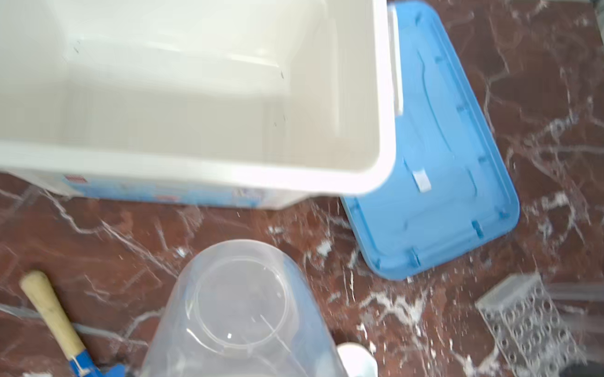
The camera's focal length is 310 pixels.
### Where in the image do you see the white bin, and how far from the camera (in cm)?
(x=139, y=161), 17.9 centimetres

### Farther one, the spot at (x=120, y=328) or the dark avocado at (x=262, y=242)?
not found

